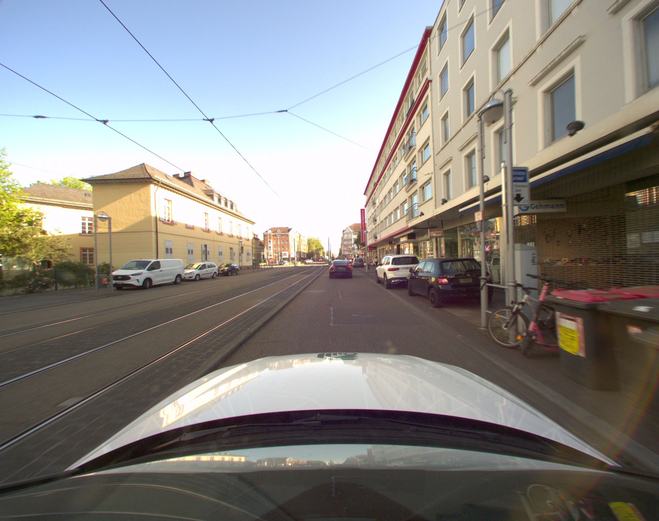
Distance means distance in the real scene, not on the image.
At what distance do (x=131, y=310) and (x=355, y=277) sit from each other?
580 inches

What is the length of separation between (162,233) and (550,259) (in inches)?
1108

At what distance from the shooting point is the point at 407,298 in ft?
29.6

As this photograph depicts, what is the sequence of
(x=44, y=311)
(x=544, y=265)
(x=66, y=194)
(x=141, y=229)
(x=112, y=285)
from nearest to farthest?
(x=544, y=265) < (x=44, y=311) < (x=112, y=285) < (x=141, y=229) < (x=66, y=194)

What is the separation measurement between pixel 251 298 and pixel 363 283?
737 centimetres

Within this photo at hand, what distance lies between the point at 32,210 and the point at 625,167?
1717 inches

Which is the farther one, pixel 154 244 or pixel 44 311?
pixel 154 244

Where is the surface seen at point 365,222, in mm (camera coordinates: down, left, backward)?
(-7924, -7117, -55061)

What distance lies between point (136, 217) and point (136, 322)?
2119 centimetres

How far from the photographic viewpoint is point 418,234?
63.0 ft

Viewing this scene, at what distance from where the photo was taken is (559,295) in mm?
3040

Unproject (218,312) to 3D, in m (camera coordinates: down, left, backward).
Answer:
(1.50, 3.29, -7.01)

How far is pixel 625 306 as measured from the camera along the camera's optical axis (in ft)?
7.79

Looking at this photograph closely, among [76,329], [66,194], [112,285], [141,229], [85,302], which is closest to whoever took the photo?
[76,329]

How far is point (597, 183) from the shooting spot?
18.3 feet

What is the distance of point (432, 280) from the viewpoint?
7129mm

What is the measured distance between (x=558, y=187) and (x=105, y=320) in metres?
12.2

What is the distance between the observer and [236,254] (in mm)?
39876

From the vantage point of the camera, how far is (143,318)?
6445 mm

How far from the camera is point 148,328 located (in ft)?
18.1

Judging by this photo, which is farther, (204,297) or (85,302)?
(85,302)

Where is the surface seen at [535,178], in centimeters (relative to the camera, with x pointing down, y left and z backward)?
(-192, -487, -597)

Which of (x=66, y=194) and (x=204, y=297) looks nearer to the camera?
(x=204, y=297)
